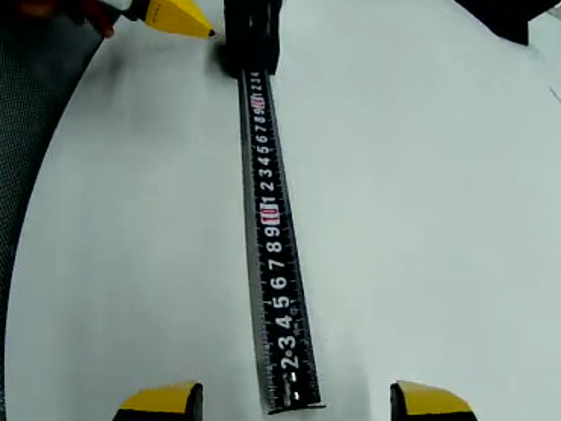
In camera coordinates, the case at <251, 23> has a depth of 22 centimeters.
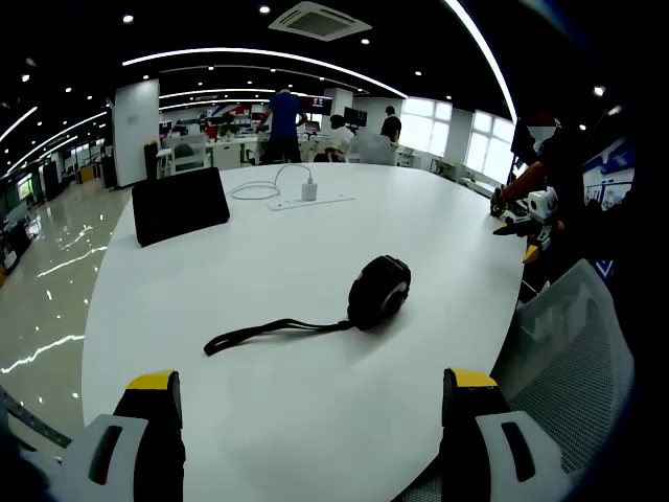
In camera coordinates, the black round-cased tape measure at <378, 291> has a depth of 24 centimeters.
